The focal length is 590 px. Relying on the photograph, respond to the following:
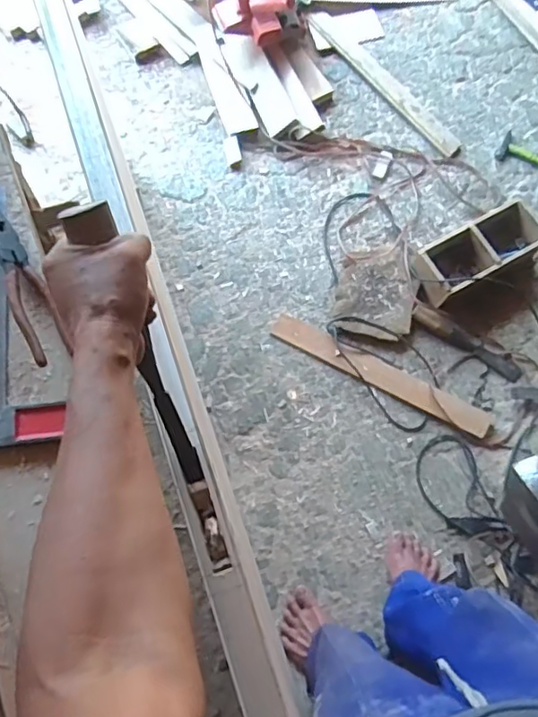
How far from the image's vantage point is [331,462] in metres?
1.305

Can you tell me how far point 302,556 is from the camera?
4.070ft

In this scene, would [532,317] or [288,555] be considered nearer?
[288,555]

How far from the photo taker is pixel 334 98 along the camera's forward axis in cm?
156.9

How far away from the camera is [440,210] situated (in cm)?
147.1

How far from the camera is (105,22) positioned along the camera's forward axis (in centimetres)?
158.3

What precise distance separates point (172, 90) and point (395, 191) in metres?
0.647

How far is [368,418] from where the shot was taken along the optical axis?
1.337 m

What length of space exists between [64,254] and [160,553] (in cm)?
23.7

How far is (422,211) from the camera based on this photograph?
4.828ft

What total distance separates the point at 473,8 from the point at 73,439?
178.0 cm

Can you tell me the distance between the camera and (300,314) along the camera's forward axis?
1390 mm

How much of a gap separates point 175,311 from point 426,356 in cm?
59.0

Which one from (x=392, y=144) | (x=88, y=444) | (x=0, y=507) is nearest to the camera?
(x=88, y=444)

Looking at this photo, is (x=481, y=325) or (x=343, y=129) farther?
(x=343, y=129)

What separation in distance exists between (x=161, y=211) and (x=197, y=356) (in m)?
0.381

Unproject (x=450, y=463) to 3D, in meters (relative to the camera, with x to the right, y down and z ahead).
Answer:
(0.399, 0.232, 1.307)

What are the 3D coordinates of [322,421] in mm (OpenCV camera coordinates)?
(119, 142, 1329)

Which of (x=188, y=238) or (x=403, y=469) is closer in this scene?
(x=403, y=469)

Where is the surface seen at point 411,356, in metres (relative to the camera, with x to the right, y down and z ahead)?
(0.329, -0.005, 1.374)

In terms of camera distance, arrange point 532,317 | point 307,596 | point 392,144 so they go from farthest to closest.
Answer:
point 392,144 → point 532,317 → point 307,596

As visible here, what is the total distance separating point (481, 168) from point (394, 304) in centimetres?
45.3

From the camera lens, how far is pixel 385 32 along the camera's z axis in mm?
1617
